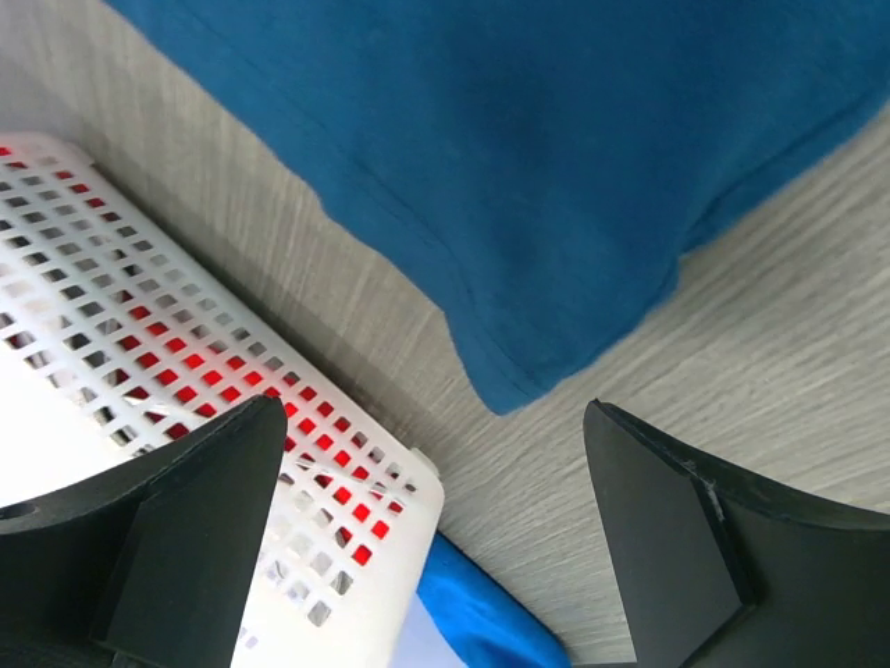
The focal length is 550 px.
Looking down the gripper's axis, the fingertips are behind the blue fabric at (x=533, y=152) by 1.7 inches.
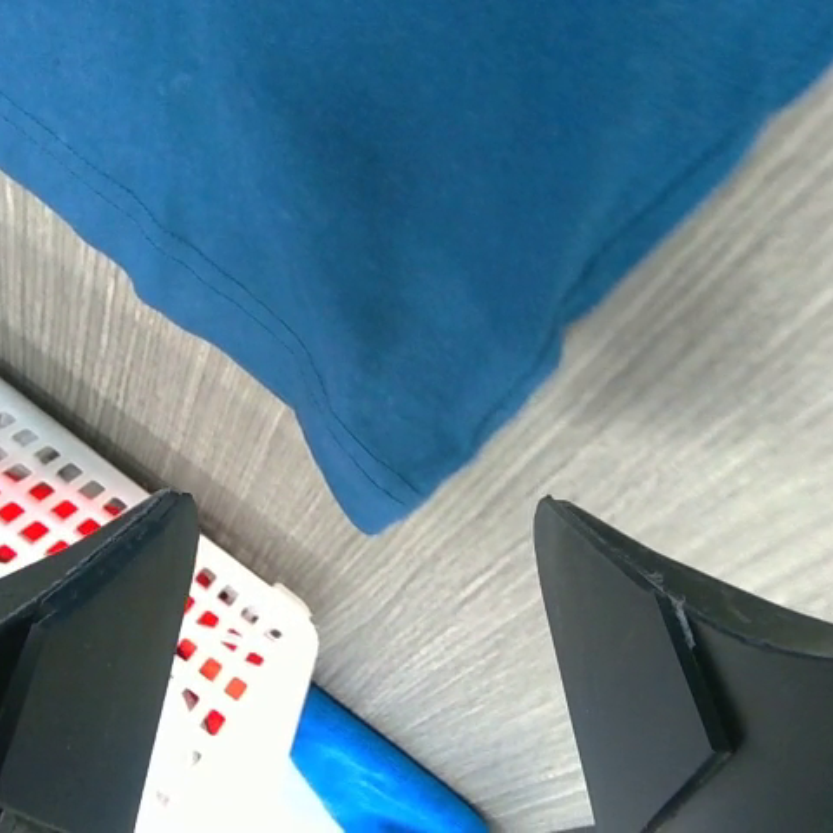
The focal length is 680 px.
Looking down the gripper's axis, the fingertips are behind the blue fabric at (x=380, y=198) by 1.8 inches.
